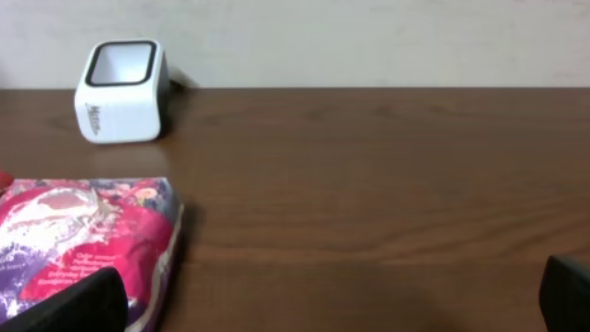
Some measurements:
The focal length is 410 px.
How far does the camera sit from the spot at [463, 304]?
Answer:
Approx. 0.283 m.
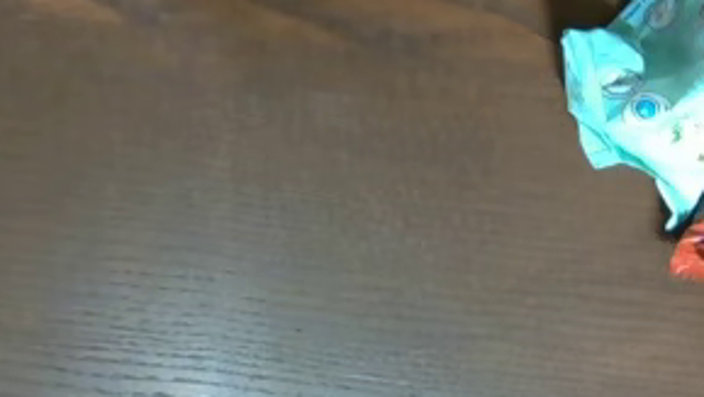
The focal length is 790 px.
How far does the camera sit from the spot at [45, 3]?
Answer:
Approx. 0.267 m.
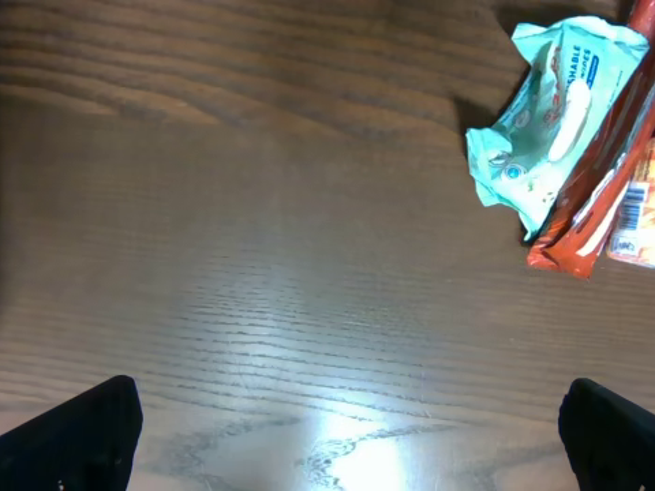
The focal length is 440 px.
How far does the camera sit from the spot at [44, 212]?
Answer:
Approx. 0.276 m.
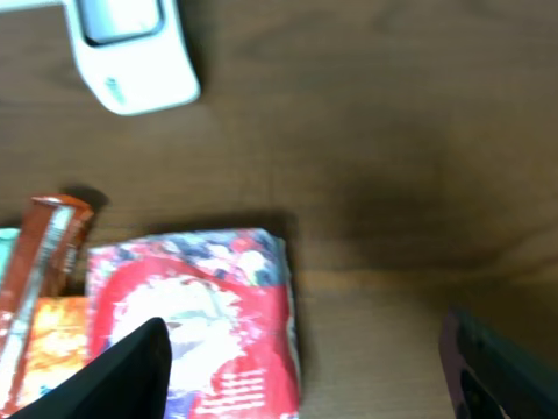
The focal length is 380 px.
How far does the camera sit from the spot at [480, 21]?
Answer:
Approx. 0.352 m.
